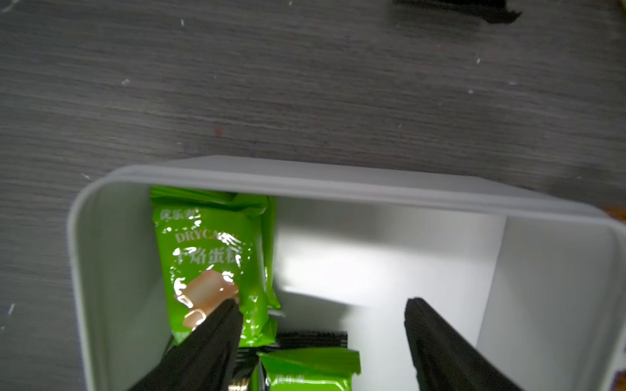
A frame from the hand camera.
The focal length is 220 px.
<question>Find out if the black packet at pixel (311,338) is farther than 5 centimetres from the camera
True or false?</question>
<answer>True.</answer>
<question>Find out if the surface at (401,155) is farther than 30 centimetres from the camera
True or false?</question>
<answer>False.</answer>
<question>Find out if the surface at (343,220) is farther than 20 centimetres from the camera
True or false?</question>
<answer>False.</answer>
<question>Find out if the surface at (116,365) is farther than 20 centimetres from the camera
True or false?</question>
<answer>False.</answer>
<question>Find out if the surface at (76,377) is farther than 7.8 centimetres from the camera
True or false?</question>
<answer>True.</answer>
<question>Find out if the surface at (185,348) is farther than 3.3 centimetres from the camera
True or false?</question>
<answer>True.</answer>
